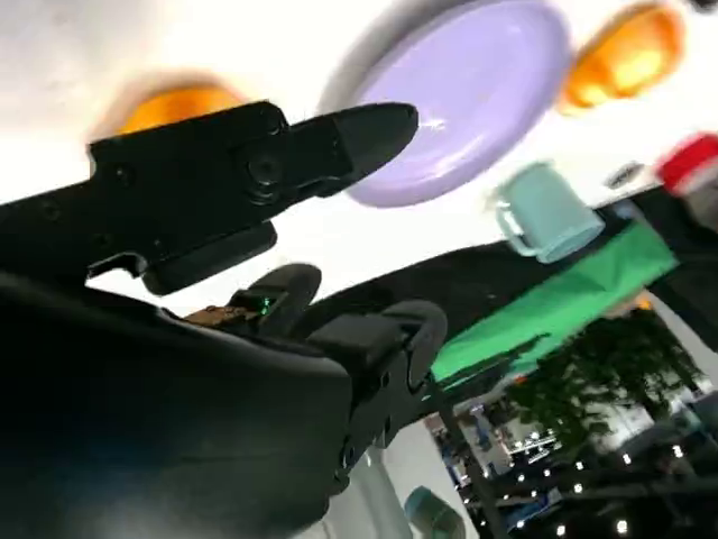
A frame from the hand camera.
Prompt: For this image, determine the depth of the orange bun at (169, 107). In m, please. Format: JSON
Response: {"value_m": 0.243}

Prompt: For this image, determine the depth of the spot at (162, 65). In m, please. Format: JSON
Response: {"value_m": 0.231}

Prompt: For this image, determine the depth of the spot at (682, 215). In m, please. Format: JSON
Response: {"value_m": 1.194}

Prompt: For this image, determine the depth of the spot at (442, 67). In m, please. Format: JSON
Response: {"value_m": 0.314}

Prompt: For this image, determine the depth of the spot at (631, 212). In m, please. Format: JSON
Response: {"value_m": 1.067}

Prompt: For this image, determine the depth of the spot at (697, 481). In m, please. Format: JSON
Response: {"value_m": 4.287}

